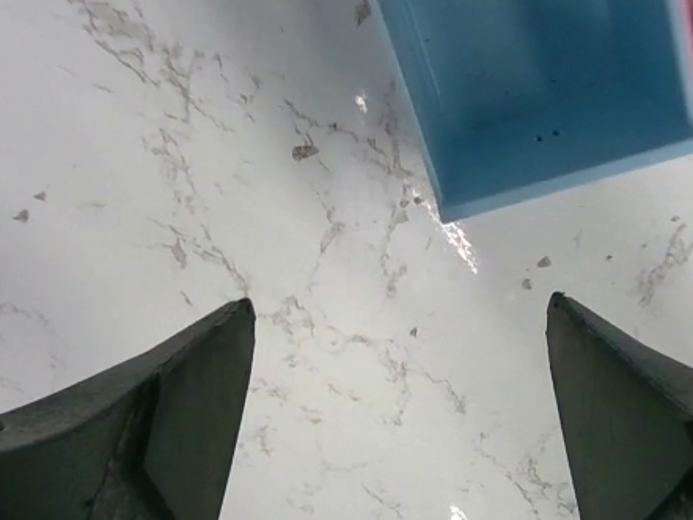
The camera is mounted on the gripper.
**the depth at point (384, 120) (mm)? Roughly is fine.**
Its depth is about 239 millimeters.

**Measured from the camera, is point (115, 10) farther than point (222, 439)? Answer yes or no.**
yes

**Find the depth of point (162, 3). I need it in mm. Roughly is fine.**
230 millimeters, roughly.

